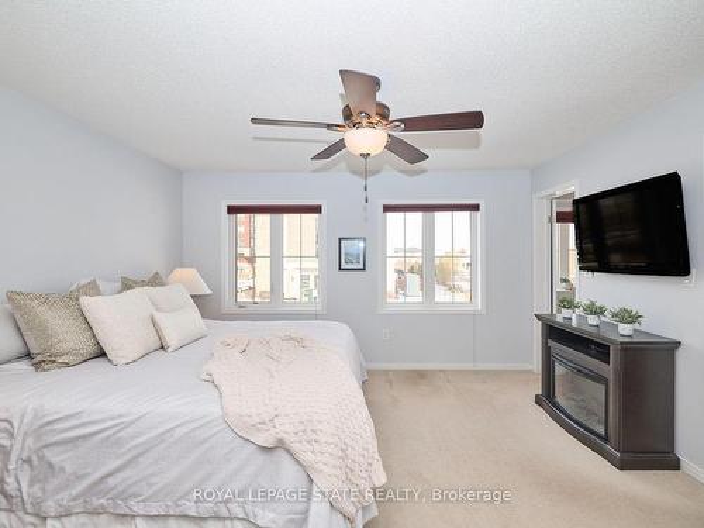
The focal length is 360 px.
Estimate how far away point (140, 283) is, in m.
2.920
